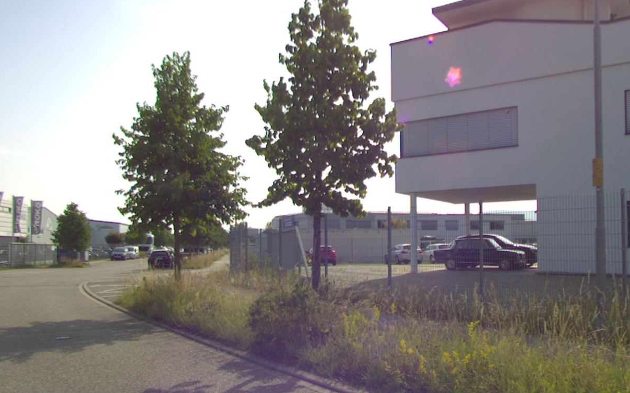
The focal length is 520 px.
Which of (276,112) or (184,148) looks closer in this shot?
(276,112)

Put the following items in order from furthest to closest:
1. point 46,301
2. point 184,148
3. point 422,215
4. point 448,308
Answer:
point 46,301, point 184,148, point 422,215, point 448,308

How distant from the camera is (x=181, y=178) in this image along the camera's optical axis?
10.6 metres

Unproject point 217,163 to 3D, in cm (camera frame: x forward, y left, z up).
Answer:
(1261, 229, 75)

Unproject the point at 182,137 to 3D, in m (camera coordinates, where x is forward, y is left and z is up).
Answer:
(11.83, 2.89, 1.26)

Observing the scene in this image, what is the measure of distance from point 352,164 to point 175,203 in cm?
511

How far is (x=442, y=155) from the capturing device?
2165cm

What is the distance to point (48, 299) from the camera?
15690mm

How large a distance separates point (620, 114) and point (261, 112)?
1504 cm

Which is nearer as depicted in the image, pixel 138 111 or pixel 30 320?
pixel 30 320

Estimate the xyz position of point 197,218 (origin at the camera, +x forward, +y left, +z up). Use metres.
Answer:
(12.27, 2.69, -0.49)

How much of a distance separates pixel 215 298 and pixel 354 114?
4.31 meters

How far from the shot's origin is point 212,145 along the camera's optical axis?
11.7 m

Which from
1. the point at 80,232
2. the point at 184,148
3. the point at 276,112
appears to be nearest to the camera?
the point at 276,112

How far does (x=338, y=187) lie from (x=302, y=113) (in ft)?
4.05

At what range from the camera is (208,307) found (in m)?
9.48

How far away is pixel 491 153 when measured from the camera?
805 inches

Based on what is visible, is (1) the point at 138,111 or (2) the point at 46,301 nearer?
(1) the point at 138,111

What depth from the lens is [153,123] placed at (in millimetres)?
11925

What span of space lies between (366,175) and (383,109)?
0.98m

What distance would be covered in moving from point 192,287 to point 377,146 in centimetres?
586

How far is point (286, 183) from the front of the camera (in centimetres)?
778

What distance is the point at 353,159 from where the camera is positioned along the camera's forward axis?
24.9ft
